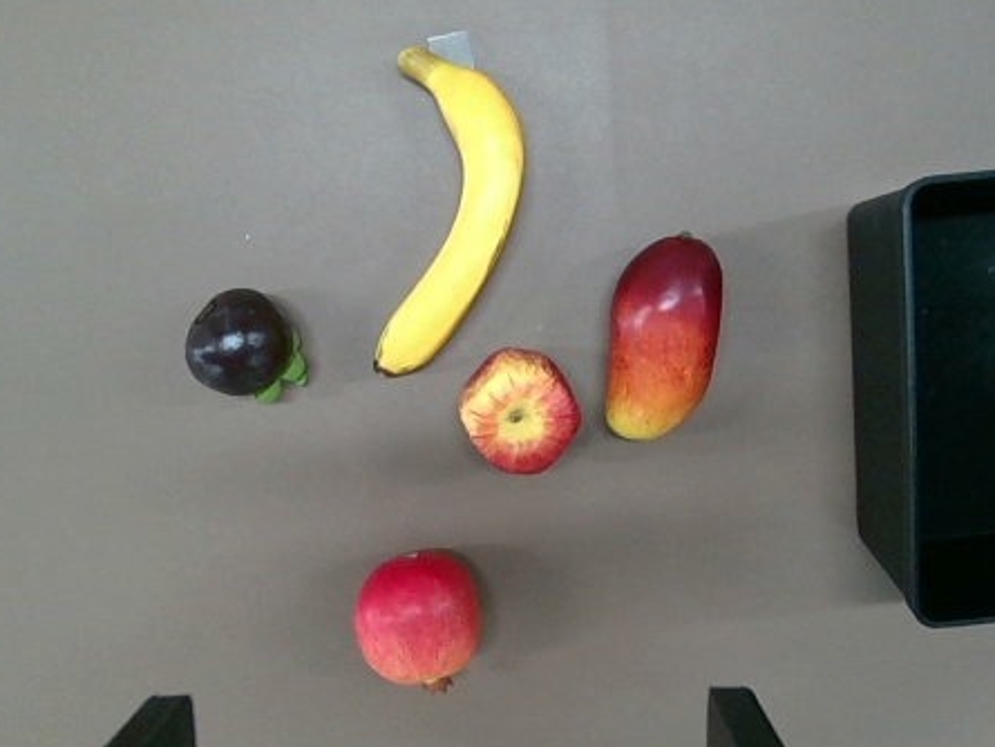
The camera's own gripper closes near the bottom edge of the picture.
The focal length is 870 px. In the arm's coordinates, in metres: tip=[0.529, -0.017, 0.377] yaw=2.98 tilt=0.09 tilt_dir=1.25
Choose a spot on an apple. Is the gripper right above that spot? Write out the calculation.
Apple: pixel (517, 401)
Spot straight below the gripper: (501, 393)
Error right in the picture ≈ 0.009 m
Error up in the picture ≈ -0.005 m
Picture right, in the arm's axes = (cos(yaw), sin(yaw)) = (cos(2.98), sin(2.98)) = (-0.987, 0.161)
Picture up, in the arm's axes = (-sin(yaw), cos(yaw)) = (-0.161, -0.987)
Move = error right * picture right + error up * picture up = 0.009 * (-0.987, 0.161) + (-0.005) * (-0.161, -0.987) = (-0.008, 0.006) m
Target = tip + move = (0.529, -0.017) + (-0.008, 0.006) = (0.521, -0.011) m
Length of the move = sqrt((-0.008)^2 + 0.006^2) = 0.010 m
Lined up (within 0.02 m)? 0.010 < 0.02, so yes
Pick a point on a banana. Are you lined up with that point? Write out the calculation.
Banana: pixel (477, 115)
Spot straight below the gripper: (501, 393)
Error right in the picture ≈ -0.011 m
Error up in the picture ≈ 0.153 m
Picture right, in the arm's axes = (cos(yaw), sin(yaw)) = (cos(2.98), sin(2.98)) = (-0.987, 0.161)
Picture up, in the arm's axes = (-sin(yaw), cos(yaw)) = (-0.161, -0.987)
Move = error right * picture right + error up * picture up = -0.011 * (-0.987, 0.161) + 0.153 * (-0.161, -0.987) = (-0.014, -0.153) m
Target = tip + move = (0.529, -0.017) + (-0.014, -0.153) = (0.515, -0.170) m
Length of the move = sqrt((-0.014)^2 + (-0.153)^2) = 0.154 m
Lined up (within 0.02 m)? 0.154 >= 0.02, so no
